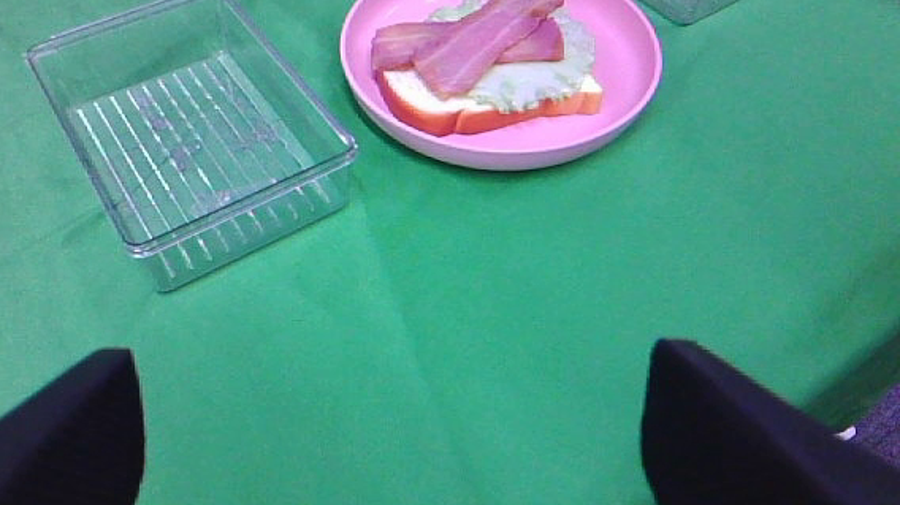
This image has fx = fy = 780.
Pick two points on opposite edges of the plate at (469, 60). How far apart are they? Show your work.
True size ≈ 20.9 cm
Opposite edges: (341, 60), (661, 60)
Size in the image = 661 - 341 = 320 px
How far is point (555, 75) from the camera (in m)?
0.50
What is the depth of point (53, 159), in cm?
49.4
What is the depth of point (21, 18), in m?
0.59
